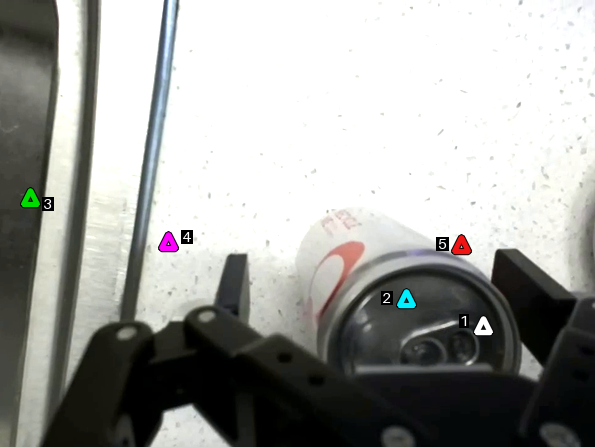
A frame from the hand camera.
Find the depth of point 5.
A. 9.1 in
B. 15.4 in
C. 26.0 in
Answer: A
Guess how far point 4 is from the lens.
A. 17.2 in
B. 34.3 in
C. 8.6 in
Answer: C
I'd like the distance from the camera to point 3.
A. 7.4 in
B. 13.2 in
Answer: B
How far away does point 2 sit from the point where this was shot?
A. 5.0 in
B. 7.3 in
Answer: A
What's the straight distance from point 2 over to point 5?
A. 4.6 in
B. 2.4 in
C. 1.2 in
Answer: A
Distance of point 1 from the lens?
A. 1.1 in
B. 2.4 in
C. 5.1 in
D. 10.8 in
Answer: C
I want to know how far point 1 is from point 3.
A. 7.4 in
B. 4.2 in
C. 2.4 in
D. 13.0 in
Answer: D
